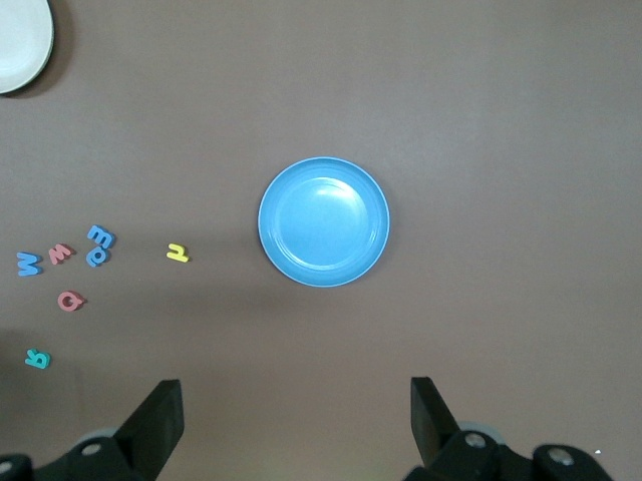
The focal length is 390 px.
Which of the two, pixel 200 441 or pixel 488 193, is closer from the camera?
pixel 488 193

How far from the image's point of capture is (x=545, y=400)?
65.1 centimetres

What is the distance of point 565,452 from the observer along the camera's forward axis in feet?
0.311

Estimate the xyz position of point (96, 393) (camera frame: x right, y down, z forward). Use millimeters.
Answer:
(-387, 259, 658)

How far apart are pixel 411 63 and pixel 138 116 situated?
421 millimetres

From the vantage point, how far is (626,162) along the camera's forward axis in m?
0.593

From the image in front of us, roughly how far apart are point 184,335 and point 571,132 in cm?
69.2

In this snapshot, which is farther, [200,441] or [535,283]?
[200,441]

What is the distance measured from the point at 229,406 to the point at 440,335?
0.376 metres

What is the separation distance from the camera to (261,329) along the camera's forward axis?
63.7cm

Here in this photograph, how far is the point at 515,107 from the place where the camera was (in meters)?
0.584

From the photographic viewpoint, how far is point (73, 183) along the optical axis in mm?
606

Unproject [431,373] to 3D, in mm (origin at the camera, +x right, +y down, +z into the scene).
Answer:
(182, 219, 646)

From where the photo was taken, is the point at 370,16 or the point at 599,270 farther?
the point at 599,270

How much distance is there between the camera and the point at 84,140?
23.48 inches

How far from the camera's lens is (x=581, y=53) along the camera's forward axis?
0.572 metres

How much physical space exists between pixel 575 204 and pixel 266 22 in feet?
1.803

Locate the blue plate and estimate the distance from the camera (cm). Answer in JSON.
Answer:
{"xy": [323, 221], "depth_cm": 60.5}
